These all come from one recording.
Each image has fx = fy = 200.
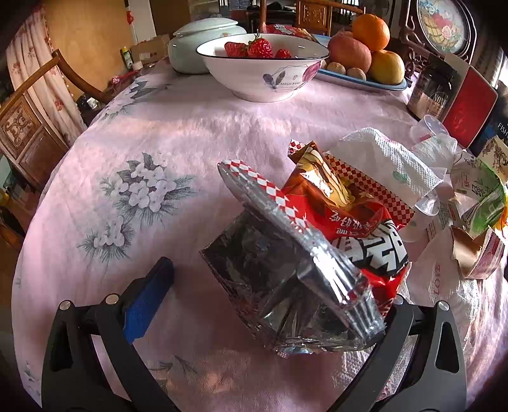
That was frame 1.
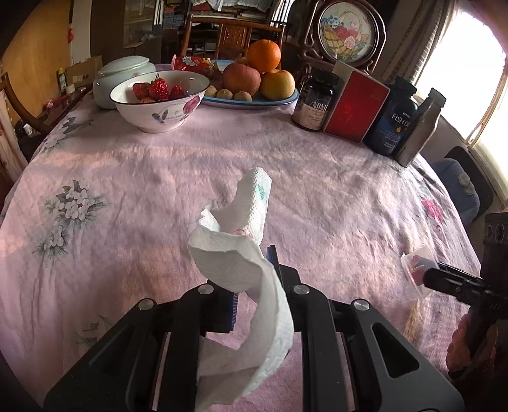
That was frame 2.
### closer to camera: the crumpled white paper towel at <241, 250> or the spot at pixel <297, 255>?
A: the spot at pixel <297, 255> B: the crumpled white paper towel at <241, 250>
B: the crumpled white paper towel at <241, 250>

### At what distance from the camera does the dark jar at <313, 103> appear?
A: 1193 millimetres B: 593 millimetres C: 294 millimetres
C: 294 millimetres

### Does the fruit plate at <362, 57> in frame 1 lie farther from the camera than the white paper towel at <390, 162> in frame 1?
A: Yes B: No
A: Yes

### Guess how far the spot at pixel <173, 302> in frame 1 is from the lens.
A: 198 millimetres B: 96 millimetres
B: 96 millimetres

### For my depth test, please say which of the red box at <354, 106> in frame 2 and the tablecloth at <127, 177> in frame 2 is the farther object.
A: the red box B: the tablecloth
A: the red box

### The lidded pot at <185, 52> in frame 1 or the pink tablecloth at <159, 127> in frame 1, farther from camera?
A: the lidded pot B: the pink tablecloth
A: the lidded pot

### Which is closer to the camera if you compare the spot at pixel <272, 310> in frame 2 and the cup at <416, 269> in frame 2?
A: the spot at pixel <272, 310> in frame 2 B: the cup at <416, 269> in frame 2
A: the spot at pixel <272, 310> in frame 2

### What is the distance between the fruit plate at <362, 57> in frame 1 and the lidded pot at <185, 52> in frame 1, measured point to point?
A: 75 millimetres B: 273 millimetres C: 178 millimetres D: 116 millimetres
B: 273 millimetres

